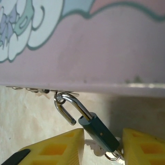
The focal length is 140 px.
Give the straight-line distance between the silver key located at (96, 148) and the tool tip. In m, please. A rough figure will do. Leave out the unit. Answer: 0.03
